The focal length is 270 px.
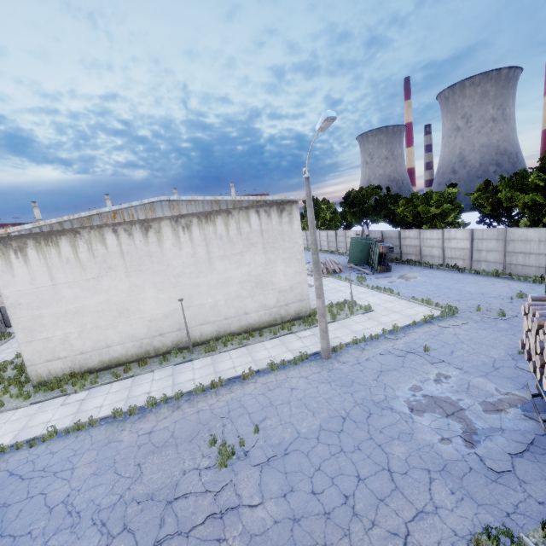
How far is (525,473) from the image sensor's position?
266 inches

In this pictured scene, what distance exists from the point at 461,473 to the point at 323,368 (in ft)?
20.1

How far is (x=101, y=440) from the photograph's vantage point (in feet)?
32.8

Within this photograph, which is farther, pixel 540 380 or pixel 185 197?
pixel 185 197

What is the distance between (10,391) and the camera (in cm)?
1451

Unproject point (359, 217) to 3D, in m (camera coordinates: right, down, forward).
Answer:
(13.65, -8.81, 43.03)

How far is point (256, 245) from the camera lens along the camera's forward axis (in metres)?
17.2

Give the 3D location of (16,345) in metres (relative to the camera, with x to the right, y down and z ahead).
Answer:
(-20.57, 5.85, 21.91)

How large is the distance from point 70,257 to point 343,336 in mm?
15224

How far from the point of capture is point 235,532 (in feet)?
20.9

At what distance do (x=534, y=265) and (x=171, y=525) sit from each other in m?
26.6

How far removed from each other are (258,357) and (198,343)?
14.9 ft

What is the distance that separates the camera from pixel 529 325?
775cm

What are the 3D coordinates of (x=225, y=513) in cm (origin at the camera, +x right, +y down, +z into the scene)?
(-119, 602, 684)

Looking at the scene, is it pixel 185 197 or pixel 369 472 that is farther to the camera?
pixel 185 197

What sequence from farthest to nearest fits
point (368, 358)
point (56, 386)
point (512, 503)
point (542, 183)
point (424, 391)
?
point (542, 183) → point (56, 386) → point (368, 358) → point (424, 391) → point (512, 503)

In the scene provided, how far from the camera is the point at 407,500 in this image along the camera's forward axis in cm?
654

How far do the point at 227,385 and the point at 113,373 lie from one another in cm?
683

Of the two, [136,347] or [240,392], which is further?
[136,347]

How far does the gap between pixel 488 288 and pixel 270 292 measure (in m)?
15.8

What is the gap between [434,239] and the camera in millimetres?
27812

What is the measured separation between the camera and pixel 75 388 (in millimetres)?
13258

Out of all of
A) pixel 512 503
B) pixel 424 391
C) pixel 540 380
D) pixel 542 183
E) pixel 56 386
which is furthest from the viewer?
pixel 542 183
